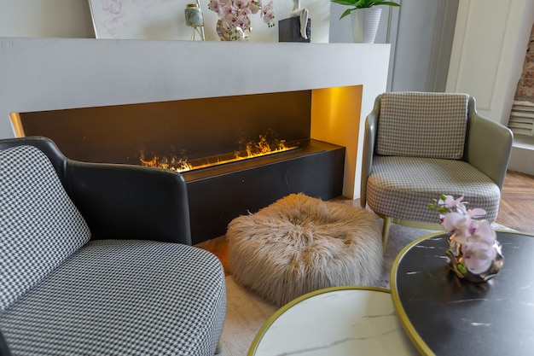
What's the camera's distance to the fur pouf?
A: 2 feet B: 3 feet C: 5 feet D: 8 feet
C
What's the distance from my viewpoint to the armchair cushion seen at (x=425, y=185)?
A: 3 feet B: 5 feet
B
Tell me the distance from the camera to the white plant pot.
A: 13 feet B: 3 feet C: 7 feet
C
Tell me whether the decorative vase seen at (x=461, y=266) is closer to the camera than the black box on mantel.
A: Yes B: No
A
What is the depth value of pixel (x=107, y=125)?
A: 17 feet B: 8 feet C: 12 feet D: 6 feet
D
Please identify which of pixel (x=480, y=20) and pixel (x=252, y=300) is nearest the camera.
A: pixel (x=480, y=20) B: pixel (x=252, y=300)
B
